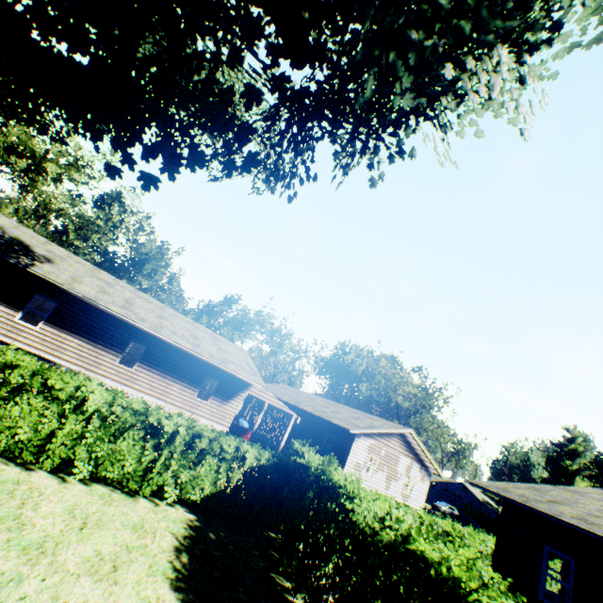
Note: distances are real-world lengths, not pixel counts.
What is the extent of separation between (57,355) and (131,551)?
1348 cm

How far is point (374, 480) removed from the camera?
23.4 meters

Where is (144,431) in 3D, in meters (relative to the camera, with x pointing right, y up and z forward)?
(-4.43, -3.66, 8.52)

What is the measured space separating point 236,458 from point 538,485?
44.5 ft

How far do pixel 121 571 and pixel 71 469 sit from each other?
11.0 feet

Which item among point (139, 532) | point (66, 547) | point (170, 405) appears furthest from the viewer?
point (170, 405)

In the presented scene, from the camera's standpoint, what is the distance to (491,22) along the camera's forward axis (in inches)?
186

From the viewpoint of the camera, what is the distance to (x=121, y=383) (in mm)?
17188

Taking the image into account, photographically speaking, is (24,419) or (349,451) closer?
(24,419)

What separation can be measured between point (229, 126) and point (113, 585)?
1115 cm

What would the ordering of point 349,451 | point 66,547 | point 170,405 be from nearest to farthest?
point 66,547, point 170,405, point 349,451

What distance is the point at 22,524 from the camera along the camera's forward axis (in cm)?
559

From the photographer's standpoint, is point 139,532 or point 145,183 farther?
point 145,183

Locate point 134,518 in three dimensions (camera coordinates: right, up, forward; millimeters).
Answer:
(-4115, -5343, 7418)

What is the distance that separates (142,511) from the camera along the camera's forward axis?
792 centimetres

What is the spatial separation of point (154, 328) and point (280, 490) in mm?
11632

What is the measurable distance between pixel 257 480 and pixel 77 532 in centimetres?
522

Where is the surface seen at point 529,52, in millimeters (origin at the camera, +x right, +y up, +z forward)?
(5695, 6212, 7516)

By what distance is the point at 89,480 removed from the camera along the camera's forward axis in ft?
26.7

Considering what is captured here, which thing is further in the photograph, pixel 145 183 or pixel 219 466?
pixel 219 466

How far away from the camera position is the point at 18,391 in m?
7.37

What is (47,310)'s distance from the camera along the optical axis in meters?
23.4

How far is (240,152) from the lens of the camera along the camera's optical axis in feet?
51.6
